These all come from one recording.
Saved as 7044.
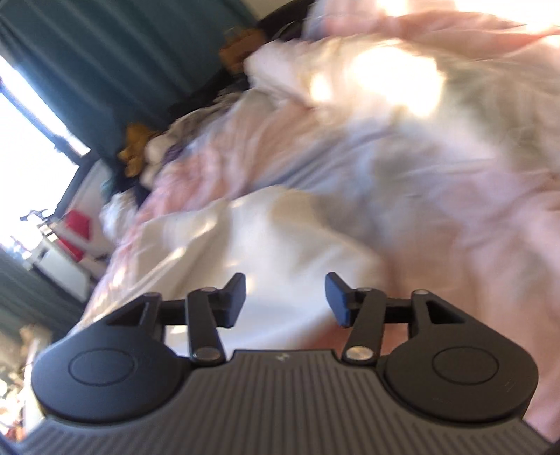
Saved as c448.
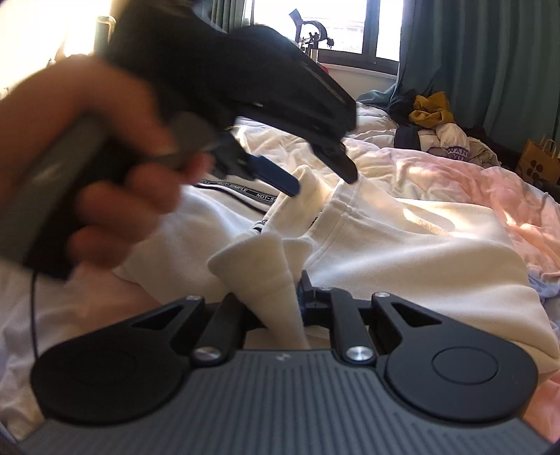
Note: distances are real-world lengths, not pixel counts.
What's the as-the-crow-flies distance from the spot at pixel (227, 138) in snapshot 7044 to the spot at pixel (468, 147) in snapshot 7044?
~0.453 m.
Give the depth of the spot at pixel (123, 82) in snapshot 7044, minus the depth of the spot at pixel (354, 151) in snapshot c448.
0.676 m.
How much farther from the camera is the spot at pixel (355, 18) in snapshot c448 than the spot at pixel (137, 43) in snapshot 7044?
0.182 m.
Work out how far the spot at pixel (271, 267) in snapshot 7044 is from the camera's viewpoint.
~0.238 m.
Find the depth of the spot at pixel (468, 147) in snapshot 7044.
~0.197 m.
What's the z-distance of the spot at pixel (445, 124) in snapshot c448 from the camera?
~0.971 m.
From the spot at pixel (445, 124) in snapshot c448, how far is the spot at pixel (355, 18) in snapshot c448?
~1.045 m.
